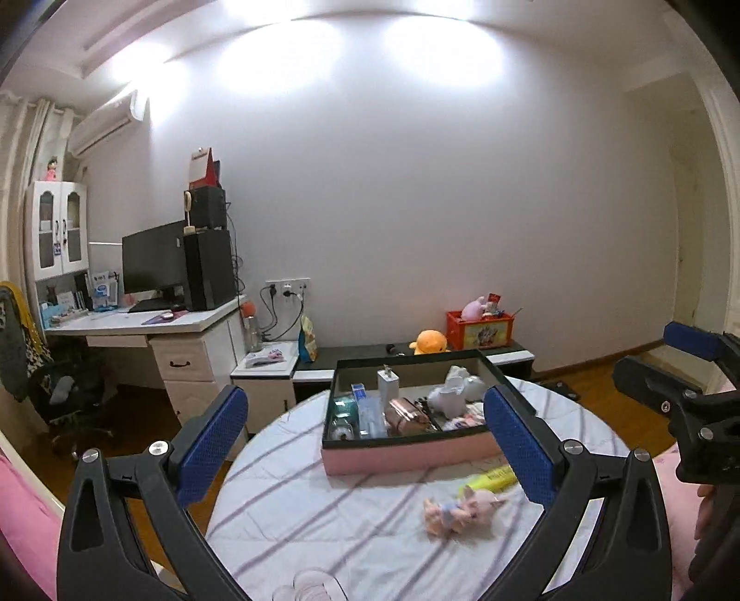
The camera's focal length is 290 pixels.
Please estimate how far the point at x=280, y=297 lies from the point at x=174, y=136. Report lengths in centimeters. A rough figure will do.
The distance is about 126 cm.
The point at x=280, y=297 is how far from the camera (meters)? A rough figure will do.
Roughly 1.46 m from the viewpoint.
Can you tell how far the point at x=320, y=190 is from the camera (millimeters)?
Close to 1356 mm.
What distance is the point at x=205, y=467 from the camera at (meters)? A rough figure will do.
That's 0.07 m.
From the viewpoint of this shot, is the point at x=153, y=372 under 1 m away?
nope
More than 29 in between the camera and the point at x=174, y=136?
yep
